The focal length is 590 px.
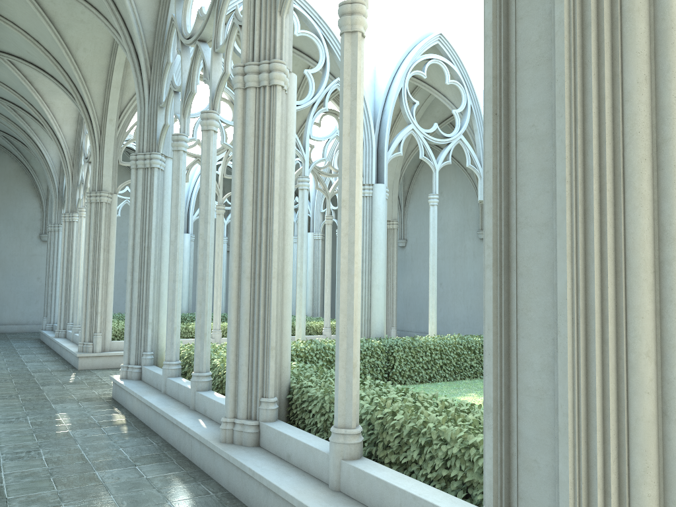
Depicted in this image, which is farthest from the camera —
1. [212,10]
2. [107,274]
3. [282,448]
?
[107,274]

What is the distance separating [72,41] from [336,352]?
11290 mm

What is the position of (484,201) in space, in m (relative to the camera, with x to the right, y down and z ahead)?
(0.74, -0.26, 2.94)

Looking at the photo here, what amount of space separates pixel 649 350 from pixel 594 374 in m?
0.23

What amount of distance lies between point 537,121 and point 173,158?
22.0 ft

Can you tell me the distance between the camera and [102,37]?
1274 cm

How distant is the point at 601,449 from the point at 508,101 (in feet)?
5.30

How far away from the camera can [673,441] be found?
2308mm

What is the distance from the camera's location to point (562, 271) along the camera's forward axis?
2.43 m

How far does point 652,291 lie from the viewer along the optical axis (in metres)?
2.37

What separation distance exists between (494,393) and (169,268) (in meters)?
6.46

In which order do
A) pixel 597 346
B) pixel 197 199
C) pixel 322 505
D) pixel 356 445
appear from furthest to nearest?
pixel 197 199
pixel 356 445
pixel 322 505
pixel 597 346

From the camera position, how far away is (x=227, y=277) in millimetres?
28688

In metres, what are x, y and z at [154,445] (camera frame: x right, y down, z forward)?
(-2.12, 2.23, 6.78)

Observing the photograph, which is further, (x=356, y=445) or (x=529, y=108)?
(x=356, y=445)

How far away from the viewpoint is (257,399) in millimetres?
5556

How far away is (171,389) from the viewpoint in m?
7.97

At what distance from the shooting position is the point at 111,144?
1373 centimetres

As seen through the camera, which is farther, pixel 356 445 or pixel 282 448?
pixel 282 448

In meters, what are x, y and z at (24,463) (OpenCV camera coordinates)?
(-3.23, 2.16, 6.03)

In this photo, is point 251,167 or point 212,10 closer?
point 251,167

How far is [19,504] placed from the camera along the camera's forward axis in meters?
4.87

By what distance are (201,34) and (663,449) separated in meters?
7.45
